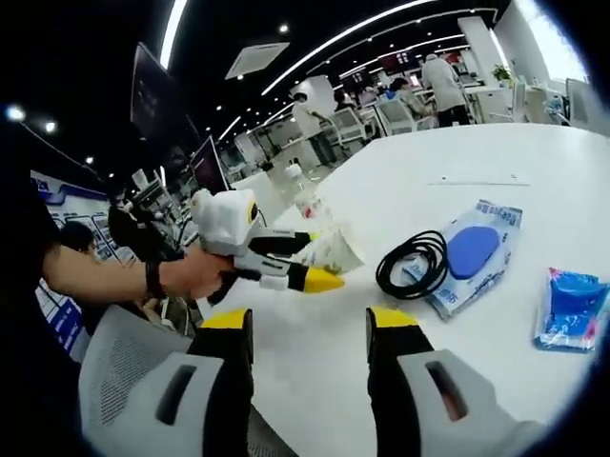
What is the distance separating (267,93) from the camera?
4669mm

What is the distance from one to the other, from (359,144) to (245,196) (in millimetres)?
3004

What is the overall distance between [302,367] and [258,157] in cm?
561.2

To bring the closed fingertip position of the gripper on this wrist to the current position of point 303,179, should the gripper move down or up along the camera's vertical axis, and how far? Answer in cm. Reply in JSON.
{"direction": "up", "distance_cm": 14.8}

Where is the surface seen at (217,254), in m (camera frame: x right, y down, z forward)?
(-0.108, 0.036, 0.222)

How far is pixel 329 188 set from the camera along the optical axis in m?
0.71

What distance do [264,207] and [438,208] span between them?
75.48 inches

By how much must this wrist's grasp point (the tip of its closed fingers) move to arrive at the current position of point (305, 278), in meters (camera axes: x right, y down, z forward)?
(-0.014, 0.004, 0.089)

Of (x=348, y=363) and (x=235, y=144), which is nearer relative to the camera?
(x=348, y=363)

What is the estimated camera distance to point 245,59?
2215mm

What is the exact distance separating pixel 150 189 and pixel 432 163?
485.6 centimetres

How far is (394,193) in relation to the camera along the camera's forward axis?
0.47 meters

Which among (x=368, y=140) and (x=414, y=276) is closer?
(x=414, y=276)

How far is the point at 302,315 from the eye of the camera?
29.7cm

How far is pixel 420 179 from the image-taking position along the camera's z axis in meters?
0.46

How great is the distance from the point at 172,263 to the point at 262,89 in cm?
571.0

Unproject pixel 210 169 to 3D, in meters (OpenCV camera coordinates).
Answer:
(-0.379, -0.212, 0.694)

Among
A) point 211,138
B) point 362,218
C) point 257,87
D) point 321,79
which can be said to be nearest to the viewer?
point 362,218

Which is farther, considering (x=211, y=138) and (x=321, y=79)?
(x=321, y=79)

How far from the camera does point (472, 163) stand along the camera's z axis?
39.4 centimetres

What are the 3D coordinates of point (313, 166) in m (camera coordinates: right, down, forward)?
(0.110, -1.369, 4.570)

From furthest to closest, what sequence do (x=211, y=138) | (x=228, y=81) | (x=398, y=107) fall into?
(x=228, y=81) > (x=398, y=107) > (x=211, y=138)

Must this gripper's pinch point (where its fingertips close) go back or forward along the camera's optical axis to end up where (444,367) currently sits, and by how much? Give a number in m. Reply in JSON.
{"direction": "back", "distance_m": 0.082}

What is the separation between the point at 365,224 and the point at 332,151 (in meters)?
3.36

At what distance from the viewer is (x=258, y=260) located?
8.81 inches

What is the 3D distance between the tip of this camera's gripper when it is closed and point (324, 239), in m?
0.12

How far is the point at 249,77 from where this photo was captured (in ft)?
11.73
